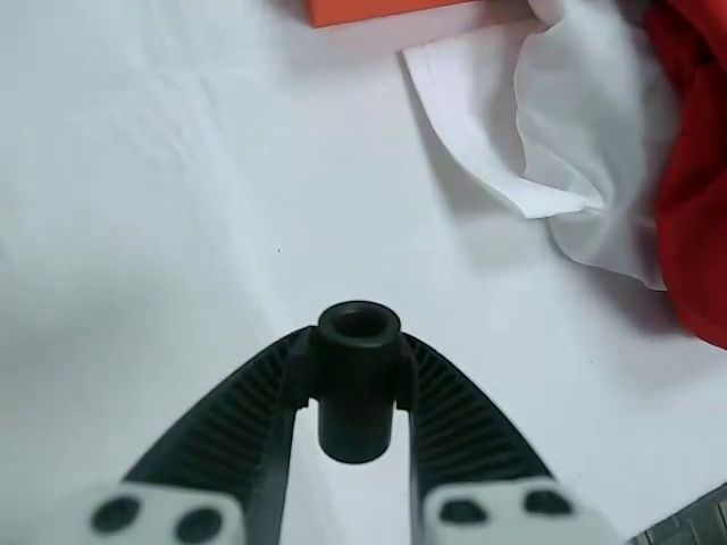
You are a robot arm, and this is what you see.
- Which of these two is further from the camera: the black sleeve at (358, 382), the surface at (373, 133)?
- The surface at (373, 133) lies farther out.
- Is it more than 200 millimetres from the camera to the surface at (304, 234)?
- yes
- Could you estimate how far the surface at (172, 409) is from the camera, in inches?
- I'd say 9.0 inches.
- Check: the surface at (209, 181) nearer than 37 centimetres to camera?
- yes
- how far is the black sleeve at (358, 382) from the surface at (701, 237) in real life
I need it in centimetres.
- I get 18.3 centimetres.
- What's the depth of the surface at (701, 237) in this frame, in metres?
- I'd say 0.225 metres.
